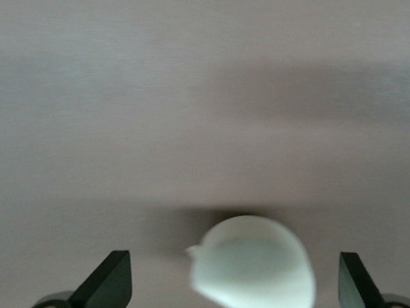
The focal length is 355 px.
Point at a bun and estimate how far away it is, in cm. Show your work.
Pixel: (255, 273)
Edges: (202, 241), (315, 296)
Span in pixels = √((315 - 202)² + (296 - 241)²) = 126 px
True span ≈ 6.4 cm
Depth = focal length × true span / span in pixels = 355 × 6.4 / 126 = 18.0 cm
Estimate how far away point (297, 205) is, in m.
0.202
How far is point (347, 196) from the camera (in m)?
0.201
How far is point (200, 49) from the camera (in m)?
0.185
